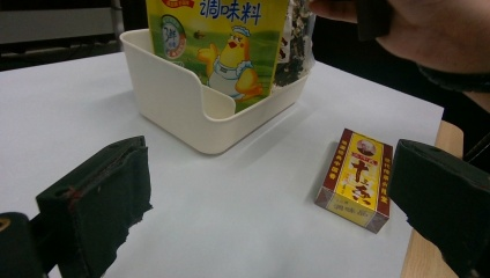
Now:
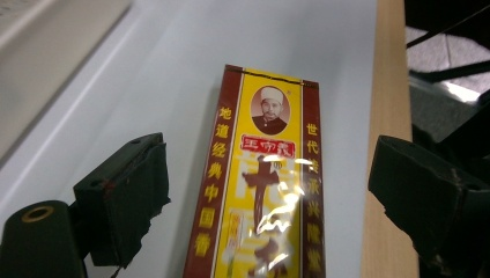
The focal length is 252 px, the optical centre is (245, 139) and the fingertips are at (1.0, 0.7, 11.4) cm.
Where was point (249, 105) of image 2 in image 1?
[355, 143]
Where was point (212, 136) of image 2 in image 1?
[336, 148]
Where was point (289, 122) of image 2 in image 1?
[375, 154]
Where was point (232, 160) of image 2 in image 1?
[346, 157]
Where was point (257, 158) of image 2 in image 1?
[358, 160]
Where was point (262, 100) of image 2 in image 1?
[362, 143]
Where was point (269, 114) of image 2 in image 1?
[365, 148]
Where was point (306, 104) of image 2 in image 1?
[385, 151]
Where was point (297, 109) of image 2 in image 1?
[380, 151]
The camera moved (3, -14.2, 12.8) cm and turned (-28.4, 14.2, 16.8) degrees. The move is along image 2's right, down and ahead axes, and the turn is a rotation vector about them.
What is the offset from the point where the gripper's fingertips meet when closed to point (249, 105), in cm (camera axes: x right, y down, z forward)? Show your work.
In image 1: (355, 143)
Lens distortion: small
Without the rotation = (355, 143) rotated by (28.4, -14.2, -16.8) degrees = (274, -13)
Shift in y = -13 - 105 = -118 px
Pixels from centre = -13 - 139 = -152 px
Depth = (focal length * move down - pixels from centre * move ahead) / shift = (252 * (-14.2) - (-152) * 12.8) / (-118) = (-3578.4 - (-1945.6)) / (-118) = -1632.8 / (-118) = 13.8 cm
Right of the camera = (x - centre x) * depth / focal length = (249 - 245) * 13.8 / 252 = 0.2 cm
Down from the camera = (y - centre y) * depth / focal length = (105 - 139) * 13.8 / 252 = -1.9 cm
From the fingertips = (right, down, depth) - fingertips = (0.2, -1.9, 13.8) - (1.0, 0.7, 11.4) = (-0.8, -2.6, 2.4) cm
Is that point where the fingertips would close? no
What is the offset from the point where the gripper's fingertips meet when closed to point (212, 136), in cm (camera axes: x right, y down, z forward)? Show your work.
In image 1: (336, 148)
Lens distortion: small
Without the rotation = (336, 148) rotated by (28.4, -14.2, -16.8) degrees = (256, -2)
Shift in y = -2 - 136 = -138 px
Pixels from centre = -2 - 139 = -141 px
Depth = (focal length * move down - pixels from centre * move ahead) / shift = (252 * (-14.2) - (-141) * 12.8) / (-138) = (-3578.4 - (-1804.8)) / (-138) = -1773.6 / (-138) = 12.9 cm
Right of the camera = (x - centre x) * depth / focal length = (212 - 245) * 12.9 / 252 = -1.7 cm
Down from the camera = (y - centre y) * depth / focal length = (136 - 139) * 12.9 / 252 = -0.2 cm
From the fingertips = (right, down, depth) - fingertips = (-1.7, -0.2, 12.9) - (1.0, 0.7, 11.4) = (-2.7, -0.9, 1.5) cm
Is that point where the fingertips would close? no
